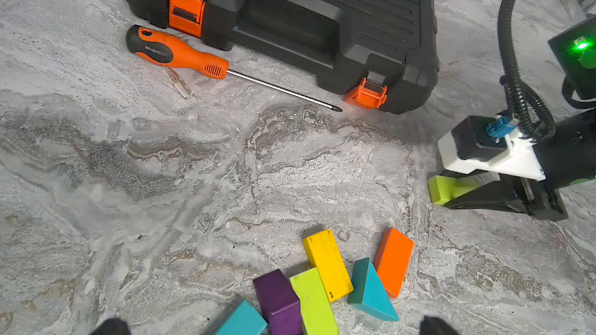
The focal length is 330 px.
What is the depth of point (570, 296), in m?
0.404
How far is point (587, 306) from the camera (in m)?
0.404
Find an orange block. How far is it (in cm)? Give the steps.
Pixel: (397, 247)
Edge pixels: (384, 287), (400, 233)
Apparent size = √((400 - 384)² + (287 - 233)²) = 56 px
True size ≈ 5.7 cm
Distance = focal length × true size / apparent size = 330 × 5.7 / 56 = 33.6 cm
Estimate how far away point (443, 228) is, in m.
0.393
